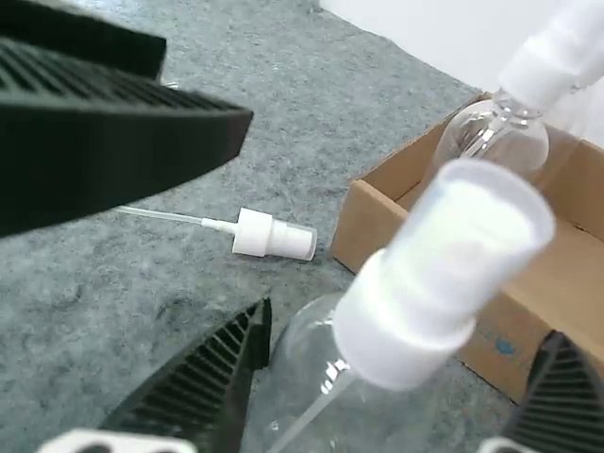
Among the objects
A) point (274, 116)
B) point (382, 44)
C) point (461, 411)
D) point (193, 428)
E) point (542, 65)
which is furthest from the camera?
point (382, 44)

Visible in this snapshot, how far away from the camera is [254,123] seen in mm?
314

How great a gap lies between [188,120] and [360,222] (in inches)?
5.61

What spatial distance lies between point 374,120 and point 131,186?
30.3cm

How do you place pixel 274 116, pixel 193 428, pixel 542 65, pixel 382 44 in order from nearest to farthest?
pixel 193 428 → pixel 542 65 → pixel 274 116 → pixel 382 44

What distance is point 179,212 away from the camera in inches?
9.43

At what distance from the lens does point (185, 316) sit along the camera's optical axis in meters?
0.193

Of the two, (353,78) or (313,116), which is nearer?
(313,116)

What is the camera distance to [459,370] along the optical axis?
20.0cm

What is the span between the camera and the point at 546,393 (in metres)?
0.087

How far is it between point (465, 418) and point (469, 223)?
15.1cm

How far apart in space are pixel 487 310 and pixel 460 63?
321mm

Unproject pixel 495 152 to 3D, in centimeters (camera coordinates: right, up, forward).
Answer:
(7.6, 3.1, 17.5)

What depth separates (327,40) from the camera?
438mm

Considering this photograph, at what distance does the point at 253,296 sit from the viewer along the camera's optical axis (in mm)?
207

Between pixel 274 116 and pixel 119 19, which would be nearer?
pixel 274 116

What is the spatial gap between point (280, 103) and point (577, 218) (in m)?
0.229

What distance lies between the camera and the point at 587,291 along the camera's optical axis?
251mm

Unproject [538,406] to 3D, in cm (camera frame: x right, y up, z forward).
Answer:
(4.5, -3.5, 8.4)

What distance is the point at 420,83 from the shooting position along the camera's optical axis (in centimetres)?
40.7

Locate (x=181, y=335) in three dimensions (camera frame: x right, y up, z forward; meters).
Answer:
(-0.057, -0.047, 0.186)

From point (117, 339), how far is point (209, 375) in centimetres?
10.6

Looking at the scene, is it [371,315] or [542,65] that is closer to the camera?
[371,315]
